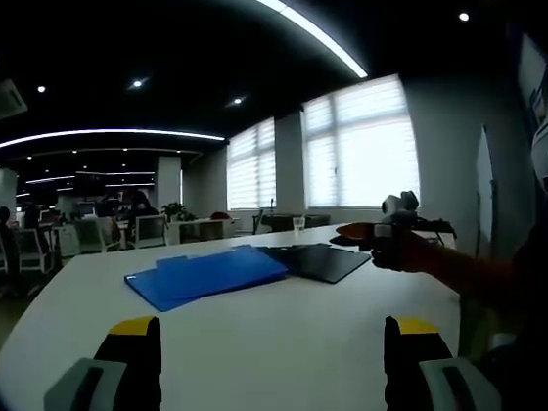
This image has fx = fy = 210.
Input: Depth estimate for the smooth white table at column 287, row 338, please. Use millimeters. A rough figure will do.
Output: 258 mm
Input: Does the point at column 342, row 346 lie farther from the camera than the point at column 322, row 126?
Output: nope
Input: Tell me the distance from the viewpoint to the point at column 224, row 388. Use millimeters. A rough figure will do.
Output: 153 mm
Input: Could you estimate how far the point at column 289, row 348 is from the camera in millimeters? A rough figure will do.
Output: 231 mm
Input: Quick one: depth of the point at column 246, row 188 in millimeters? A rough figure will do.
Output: 5091 mm
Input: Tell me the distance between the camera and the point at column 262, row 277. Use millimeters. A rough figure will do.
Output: 489 mm
